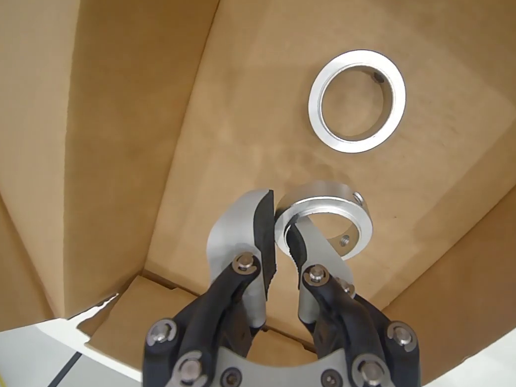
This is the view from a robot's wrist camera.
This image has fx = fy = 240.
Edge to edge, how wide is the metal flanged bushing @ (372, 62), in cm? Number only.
4.8

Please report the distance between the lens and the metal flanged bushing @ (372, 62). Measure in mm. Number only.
111

